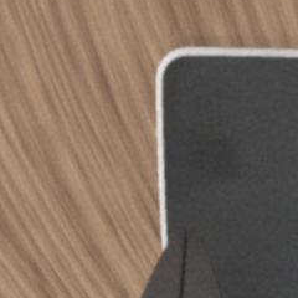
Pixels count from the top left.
Please tell me the depth of the phone seen at column 258, row 179 as seen from the camera. (Unit: inches) A rough figure will do. Format: JSON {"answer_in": 5}
Need to know the nearer one: the surface at column 204, row 106 or the surface at column 51, row 256. Format: JSON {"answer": "surface at column 204, row 106"}
How far is the surface at column 227, row 278 from me, looking through this camera, in inches? A rough figure will do. Format: JSON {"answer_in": 6}
